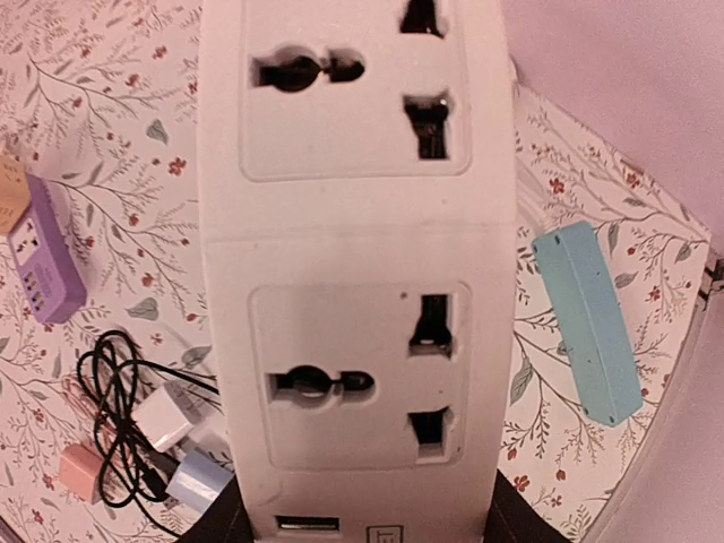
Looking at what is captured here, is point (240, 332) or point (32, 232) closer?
point (240, 332)

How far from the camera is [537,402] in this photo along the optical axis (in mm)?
279

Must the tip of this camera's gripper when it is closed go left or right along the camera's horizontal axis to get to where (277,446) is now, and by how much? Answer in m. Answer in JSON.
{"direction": "left", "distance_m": 0.017}

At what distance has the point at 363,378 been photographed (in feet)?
0.208

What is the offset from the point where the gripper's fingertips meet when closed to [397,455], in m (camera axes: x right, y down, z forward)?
(0.005, -0.019, -0.030)

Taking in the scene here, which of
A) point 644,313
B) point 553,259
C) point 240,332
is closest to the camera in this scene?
point 240,332

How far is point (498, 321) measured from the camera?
61mm

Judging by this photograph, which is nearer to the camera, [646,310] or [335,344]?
[335,344]

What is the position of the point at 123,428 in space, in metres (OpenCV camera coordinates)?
(-0.191, 0.126, 0.249)

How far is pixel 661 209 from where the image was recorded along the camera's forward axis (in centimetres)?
30.1

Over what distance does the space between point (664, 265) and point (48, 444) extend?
631mm

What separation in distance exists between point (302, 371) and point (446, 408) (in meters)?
0.026

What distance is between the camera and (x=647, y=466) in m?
0.308

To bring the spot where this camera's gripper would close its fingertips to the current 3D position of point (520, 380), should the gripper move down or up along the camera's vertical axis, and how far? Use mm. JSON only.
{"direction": "down", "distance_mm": 36}

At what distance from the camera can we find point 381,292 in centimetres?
6.0

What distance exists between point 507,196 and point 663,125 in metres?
0.315

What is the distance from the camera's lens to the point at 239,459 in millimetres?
64

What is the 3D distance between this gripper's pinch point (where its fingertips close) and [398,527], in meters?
0.028

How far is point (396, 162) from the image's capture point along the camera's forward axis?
5.8 centimetres

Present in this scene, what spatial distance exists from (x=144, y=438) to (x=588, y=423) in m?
0.371

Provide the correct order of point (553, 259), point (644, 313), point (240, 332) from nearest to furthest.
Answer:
point (240, 332), point (553, 259), point (644, 313)

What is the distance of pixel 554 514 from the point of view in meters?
0.267

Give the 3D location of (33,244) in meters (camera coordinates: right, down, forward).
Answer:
(-0.317, -0.024, 0.276)

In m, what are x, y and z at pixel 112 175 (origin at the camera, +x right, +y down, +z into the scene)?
(-0.233, -0.087, 0.299)

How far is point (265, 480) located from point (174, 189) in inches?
11.55

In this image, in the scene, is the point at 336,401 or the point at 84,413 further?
the point at 84,413

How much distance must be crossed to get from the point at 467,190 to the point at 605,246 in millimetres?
309
